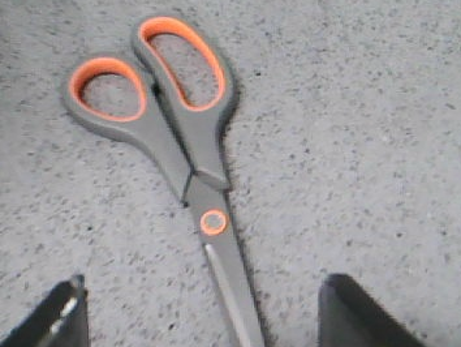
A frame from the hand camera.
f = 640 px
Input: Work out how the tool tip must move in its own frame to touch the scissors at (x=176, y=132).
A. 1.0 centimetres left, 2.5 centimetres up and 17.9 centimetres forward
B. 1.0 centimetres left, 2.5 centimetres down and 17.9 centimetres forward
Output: B. 1.0 centimetres left, 2.5 centimetres down and 17.9 centimetres forward
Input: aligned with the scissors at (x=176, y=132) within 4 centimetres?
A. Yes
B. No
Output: A. Yes
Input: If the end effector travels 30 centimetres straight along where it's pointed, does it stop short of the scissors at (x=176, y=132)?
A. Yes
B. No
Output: B. No
